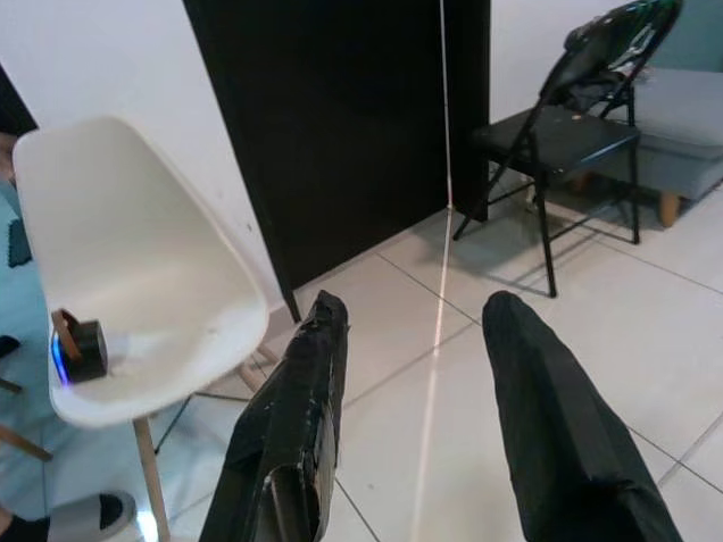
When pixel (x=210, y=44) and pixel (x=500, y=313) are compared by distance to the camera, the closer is pixel (x=500, y=313).
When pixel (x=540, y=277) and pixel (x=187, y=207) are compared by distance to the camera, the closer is pixel (x=187, y=207).
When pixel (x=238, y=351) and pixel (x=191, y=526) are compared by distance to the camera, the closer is pixel (x=238, y=351).
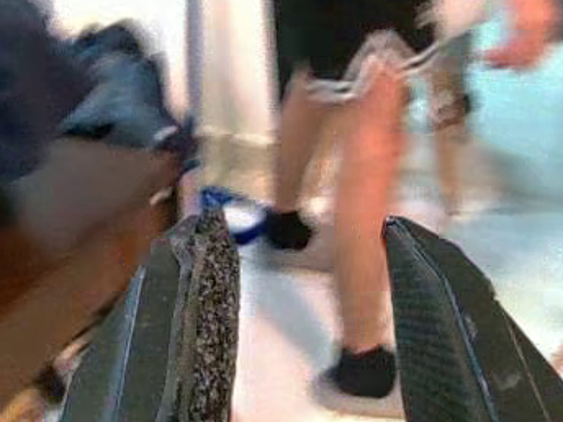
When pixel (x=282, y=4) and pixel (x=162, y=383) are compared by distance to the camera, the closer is pixel (x=162, y=383).
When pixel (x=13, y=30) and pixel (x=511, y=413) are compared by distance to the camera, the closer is pixel (x=511, y=413).
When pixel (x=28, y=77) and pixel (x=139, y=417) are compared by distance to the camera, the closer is pixel (x=139, y=417).
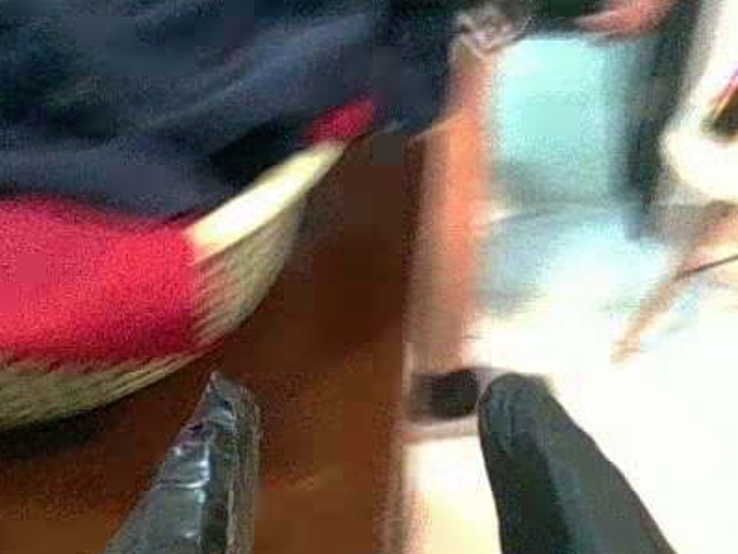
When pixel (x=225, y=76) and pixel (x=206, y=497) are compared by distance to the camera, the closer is pixel (x=206, y=497).
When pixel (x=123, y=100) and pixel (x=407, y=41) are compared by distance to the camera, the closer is pixel (x=123, y=100).
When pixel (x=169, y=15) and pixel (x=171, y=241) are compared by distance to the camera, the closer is pixel (x=171, y=241).
